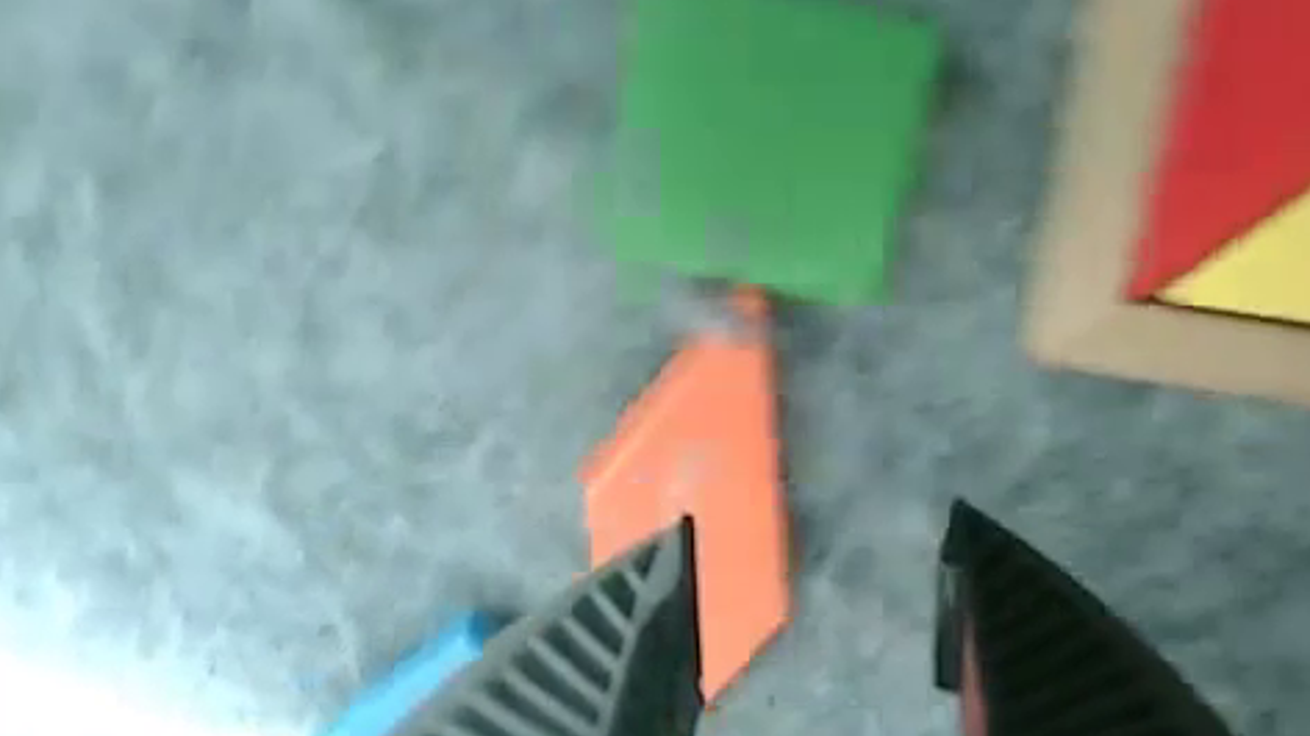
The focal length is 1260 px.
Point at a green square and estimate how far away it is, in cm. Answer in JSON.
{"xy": [761, 170], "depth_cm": 14.3}
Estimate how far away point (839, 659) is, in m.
0.18
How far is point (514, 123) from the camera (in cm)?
15.6
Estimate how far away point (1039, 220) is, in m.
0.15
